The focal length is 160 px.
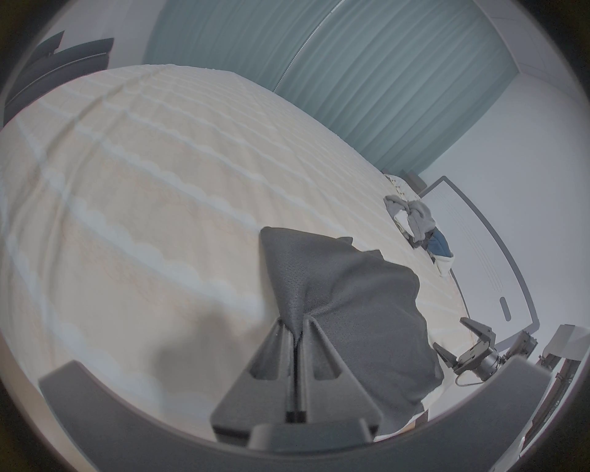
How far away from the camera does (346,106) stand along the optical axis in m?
1.113

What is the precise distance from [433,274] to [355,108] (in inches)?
56.05

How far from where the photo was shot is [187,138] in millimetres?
169

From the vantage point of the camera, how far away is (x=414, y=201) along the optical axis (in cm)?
52.3

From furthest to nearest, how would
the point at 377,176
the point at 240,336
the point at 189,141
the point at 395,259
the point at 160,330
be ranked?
the point at 377,176, the point at 395,259, the point at 189,141, the point at 240,336, the point at 160,330

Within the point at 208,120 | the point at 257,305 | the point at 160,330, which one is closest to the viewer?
the point at 160,330

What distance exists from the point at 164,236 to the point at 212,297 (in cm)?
5.8

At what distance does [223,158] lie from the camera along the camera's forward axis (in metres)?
0.188

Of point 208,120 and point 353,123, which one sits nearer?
point 208,120

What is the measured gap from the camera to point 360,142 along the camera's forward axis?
1.343 metres

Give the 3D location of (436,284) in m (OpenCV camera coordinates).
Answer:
(0.533, 0.180, 0.458)

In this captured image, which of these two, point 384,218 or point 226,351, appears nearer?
point 226,351

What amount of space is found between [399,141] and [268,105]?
56.24 inches

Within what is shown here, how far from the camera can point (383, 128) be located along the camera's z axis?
3.938ft

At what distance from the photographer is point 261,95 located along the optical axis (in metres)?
0.595

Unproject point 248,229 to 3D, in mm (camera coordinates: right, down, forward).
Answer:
(-44, -7, 150)

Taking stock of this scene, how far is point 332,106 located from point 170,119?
1.462 metres

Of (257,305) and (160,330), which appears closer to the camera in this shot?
(160,330)

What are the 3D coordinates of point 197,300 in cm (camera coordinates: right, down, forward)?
(-6.4, 4.2, 9.1)

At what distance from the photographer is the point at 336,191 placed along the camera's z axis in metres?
0.328

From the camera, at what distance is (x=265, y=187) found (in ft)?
0.663

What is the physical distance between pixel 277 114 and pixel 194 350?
647 millimetres

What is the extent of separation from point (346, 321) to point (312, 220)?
13.7cm
